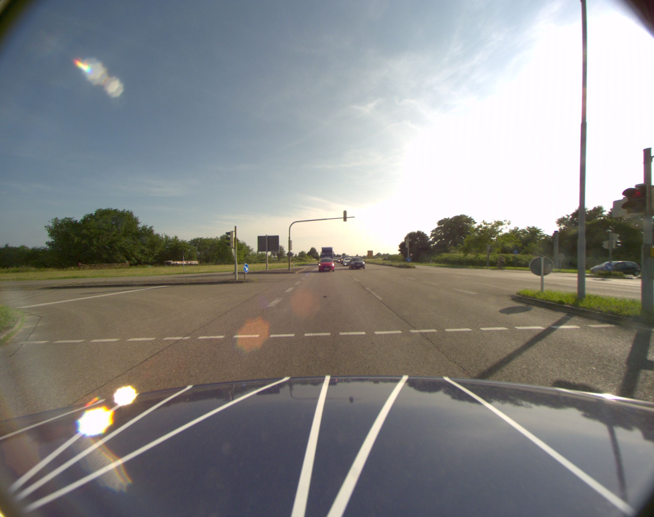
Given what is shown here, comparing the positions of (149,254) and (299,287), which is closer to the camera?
(299,287)

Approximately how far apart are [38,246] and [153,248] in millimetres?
20882

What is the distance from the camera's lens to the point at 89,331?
18.8 feet

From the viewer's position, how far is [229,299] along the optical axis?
9.71m

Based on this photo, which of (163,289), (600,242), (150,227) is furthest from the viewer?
(150,227)

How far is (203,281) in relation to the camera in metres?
16.3

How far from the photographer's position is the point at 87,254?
177 ft

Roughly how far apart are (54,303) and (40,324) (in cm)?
515

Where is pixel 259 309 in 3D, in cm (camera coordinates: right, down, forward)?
(-233, 161, 774)

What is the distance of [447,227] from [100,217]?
98.9m

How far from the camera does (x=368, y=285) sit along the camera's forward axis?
12.9m

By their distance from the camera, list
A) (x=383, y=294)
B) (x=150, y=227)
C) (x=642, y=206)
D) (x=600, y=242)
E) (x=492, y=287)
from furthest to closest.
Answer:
(x=150, y=227) > (x=600, y=242) > (x=492, y=287) > (x=383, y=294) > (x=642, y=206)

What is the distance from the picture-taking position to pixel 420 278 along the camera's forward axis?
15561mm

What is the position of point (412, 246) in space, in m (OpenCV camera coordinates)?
(28.00, -4.87, 76.47)

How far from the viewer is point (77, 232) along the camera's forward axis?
171 ft

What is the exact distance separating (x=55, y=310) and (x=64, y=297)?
4771 millimetres

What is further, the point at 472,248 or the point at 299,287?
the point at 472,248

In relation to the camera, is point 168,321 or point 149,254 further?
point 149,254

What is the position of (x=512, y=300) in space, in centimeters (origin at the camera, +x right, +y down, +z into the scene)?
(624, 132, 780)

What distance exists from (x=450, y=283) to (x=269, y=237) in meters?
18.5

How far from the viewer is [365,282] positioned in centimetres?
1420

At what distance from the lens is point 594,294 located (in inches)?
350

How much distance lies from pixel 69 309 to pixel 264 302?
716cm
